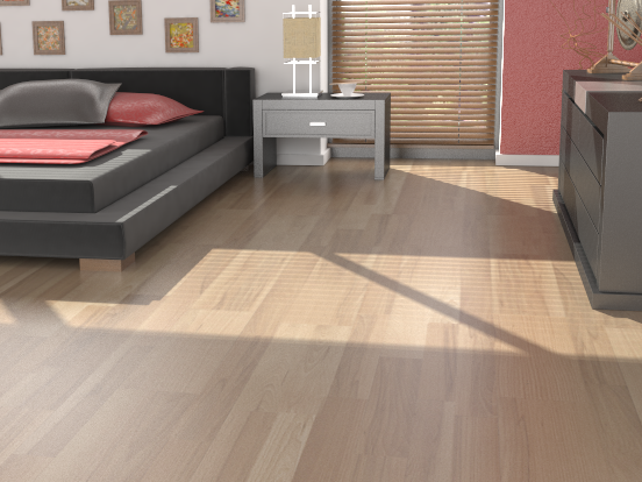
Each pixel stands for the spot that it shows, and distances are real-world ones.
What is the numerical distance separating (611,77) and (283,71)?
210cm

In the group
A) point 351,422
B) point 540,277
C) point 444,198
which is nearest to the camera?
point 351,422

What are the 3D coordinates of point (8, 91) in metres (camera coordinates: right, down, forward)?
(-1.68, -0.80, 5.40)

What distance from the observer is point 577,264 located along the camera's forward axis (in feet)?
12.3

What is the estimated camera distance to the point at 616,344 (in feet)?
9.73

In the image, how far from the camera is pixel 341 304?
3.32m

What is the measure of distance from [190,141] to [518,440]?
3105 mm

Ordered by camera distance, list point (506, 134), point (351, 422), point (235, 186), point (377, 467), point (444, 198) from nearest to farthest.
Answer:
1. point (377, 467)
2. point (351, 422)
3. point (444, 198)
4. point (235, 186)
5. point (506, 134)

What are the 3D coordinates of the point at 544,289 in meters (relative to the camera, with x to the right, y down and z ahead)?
(0.73, 0.16, 3.49)

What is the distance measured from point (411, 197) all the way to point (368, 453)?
9.43 ft

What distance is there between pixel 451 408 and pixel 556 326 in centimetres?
73

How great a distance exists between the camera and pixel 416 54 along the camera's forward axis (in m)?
6.09

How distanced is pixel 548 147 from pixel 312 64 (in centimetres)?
139

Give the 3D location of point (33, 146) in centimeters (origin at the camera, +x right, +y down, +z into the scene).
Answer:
(-123, -40, 431)

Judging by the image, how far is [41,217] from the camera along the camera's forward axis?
372cm

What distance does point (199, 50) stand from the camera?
592 centimetres

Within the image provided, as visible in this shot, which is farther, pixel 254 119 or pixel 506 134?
pixel 506 134

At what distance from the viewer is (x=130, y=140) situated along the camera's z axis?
465 cm

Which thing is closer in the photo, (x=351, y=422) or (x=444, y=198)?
(x=351, y=422)

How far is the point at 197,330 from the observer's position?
3.06 m

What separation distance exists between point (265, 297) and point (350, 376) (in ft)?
2.47

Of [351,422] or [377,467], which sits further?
[351,422]

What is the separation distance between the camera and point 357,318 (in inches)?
125
